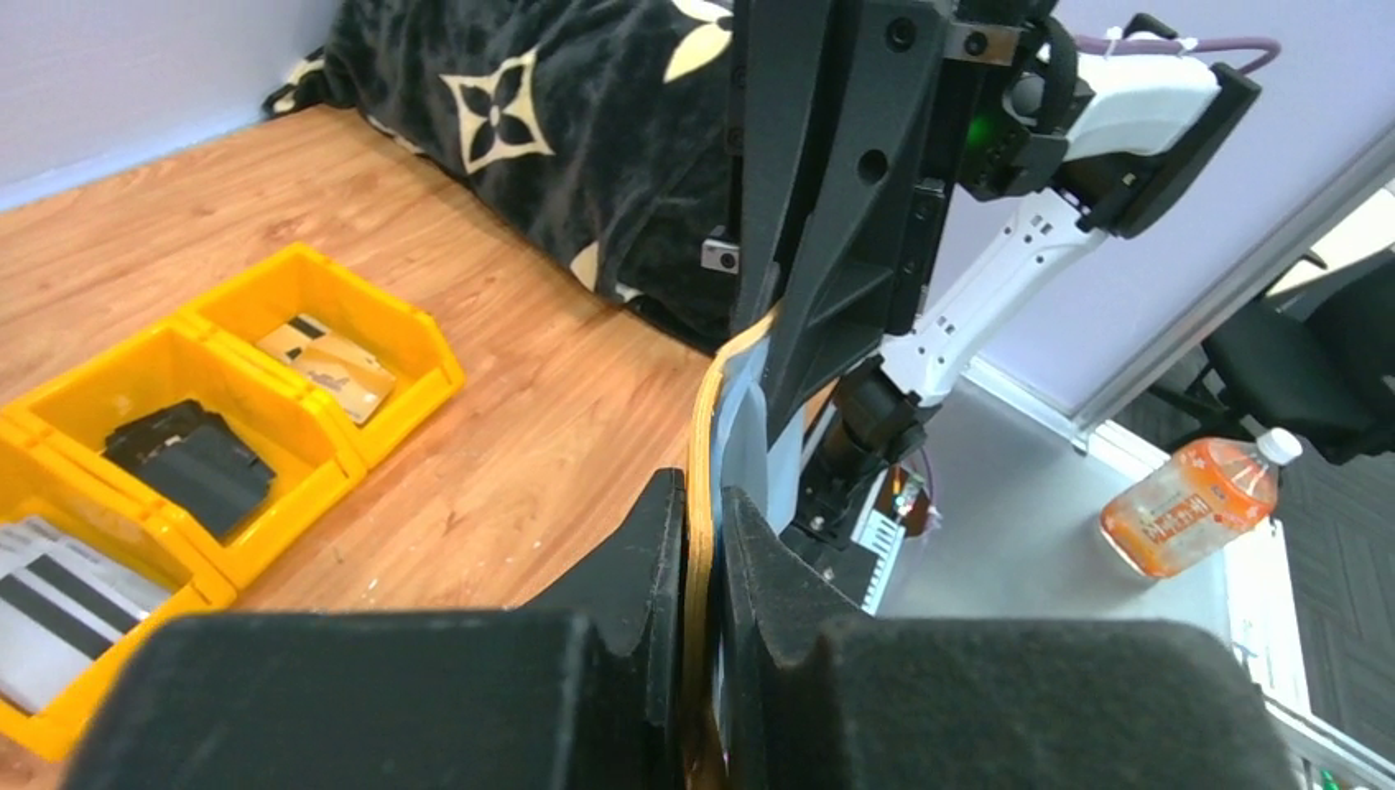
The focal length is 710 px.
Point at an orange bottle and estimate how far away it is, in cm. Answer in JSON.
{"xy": [1198, 502], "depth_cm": 69.6}
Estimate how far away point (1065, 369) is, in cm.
89.0
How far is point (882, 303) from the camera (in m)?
0.225
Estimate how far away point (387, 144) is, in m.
0.842
